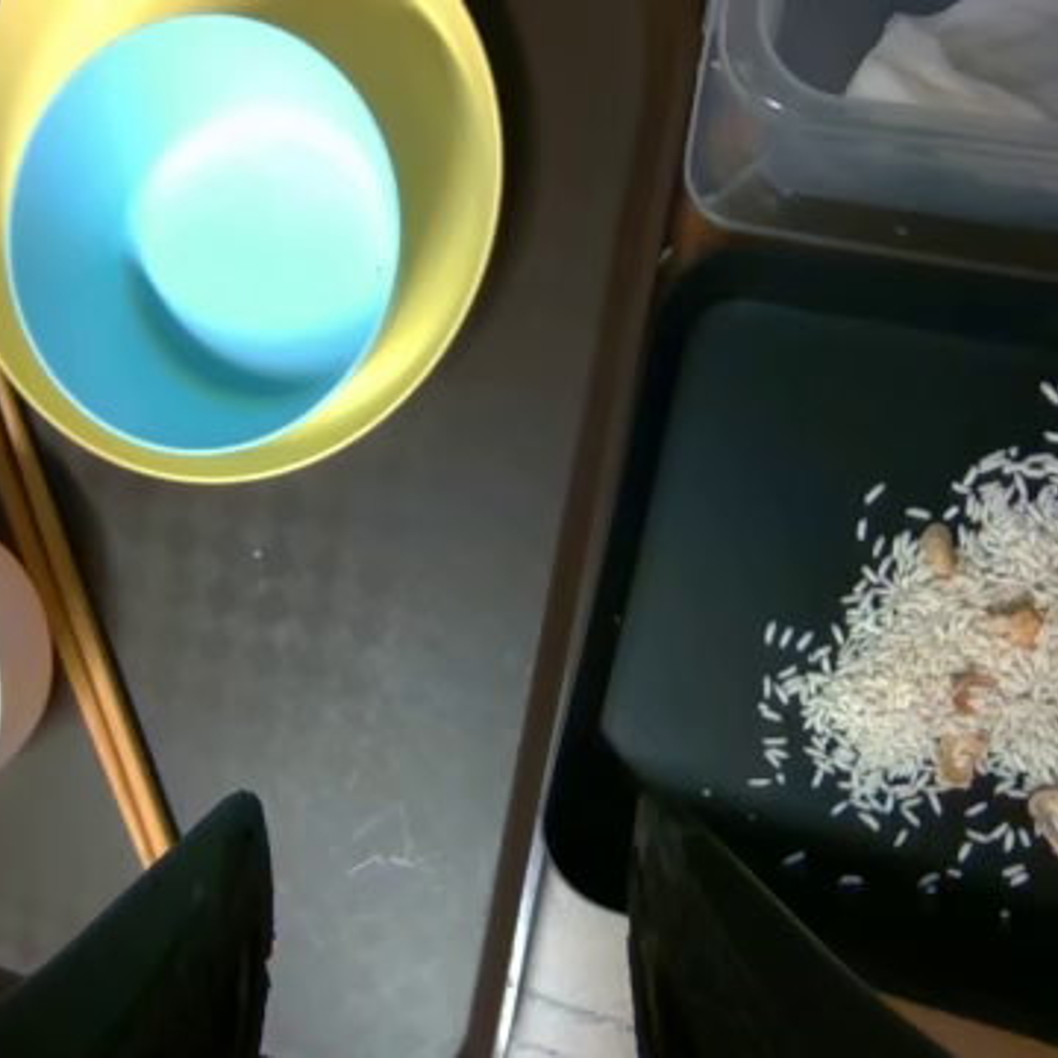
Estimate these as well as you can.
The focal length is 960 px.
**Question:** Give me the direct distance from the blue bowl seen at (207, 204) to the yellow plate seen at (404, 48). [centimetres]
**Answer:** Roughly 7.9 cm in a straight line.

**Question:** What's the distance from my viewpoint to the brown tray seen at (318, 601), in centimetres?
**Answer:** I'd estimate 31.9 cm.

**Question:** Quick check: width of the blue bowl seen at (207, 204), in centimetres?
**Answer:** My estimate is 12.1 cm.

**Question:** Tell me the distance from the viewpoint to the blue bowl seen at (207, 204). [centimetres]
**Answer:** About 30.9 cm.

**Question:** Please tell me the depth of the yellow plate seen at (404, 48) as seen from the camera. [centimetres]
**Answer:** Looks like 28.9 cm.

